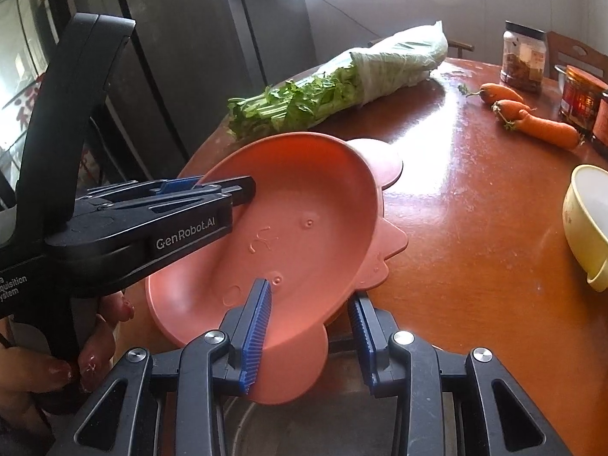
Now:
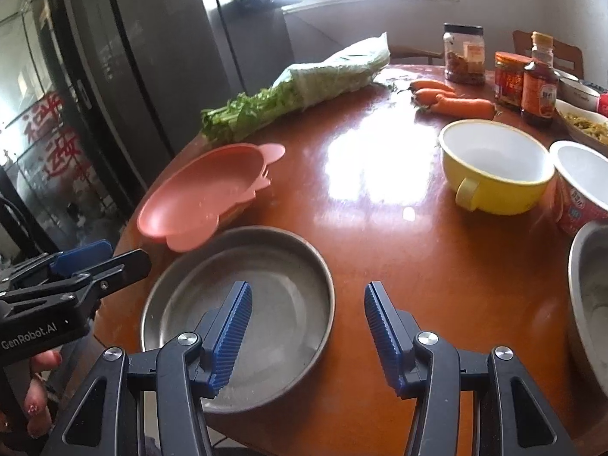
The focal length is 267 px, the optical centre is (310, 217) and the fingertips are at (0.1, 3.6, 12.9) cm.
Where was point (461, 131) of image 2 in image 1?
[584, 179]
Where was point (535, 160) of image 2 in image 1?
out of view
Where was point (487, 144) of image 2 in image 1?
[604, 198]
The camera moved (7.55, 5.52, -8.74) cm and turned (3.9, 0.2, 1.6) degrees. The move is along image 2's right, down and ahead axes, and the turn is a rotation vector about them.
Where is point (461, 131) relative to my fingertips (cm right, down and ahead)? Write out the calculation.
Same point in image 1: (584, 179)
Lens distortion: too large to triangulate
Estimated depth ≈ 22.1 cm
Right of the camera ≈ 14.7 cm
Down from the camera ≈ -8.4 cm
From the fingertips = (right, down, depth) - fingertips = (14.7, -8.4, 22.1) - (0.1, 3.6, 12.9) = (14.6, -12.0, 9.2) cm
Between the fingers? no
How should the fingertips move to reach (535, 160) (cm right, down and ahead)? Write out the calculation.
Same point in image 1: out of view, so can't triangulate
Estimated depth ≈ 17.7 cm
Right of the camera ≈ 20.9 cm
Down from the camera ≈ -5.3 cm
From the fingertips = (right, down, depth) - fingertips = (20.9, -5.3, 17.7) - (0.1, 3.6, 12.9) = (20.8, -8.9, 4.8) cm
Between the fingers? no
